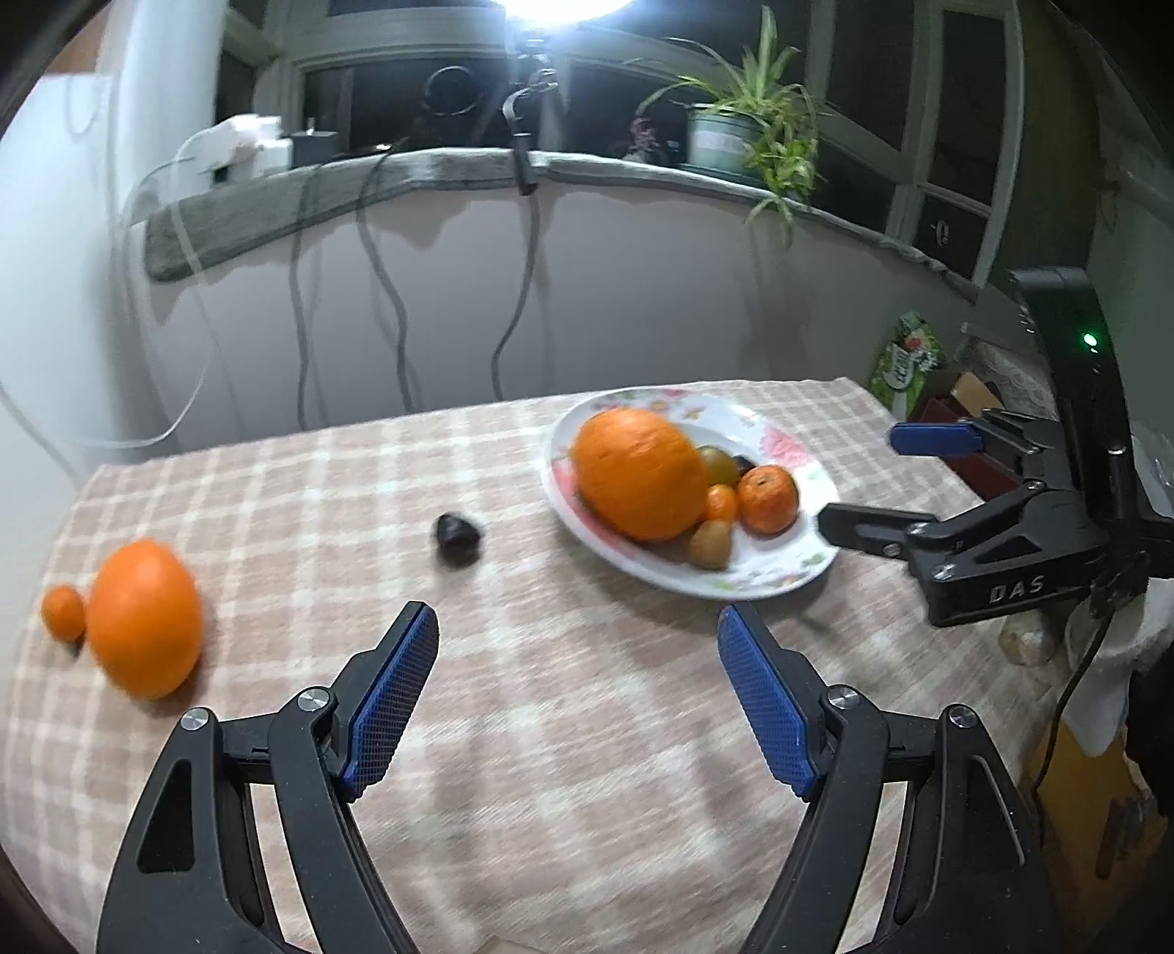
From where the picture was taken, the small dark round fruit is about 22 cm away.
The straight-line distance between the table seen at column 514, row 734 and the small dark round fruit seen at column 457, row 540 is 10 cm.
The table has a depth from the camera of 16 cm.
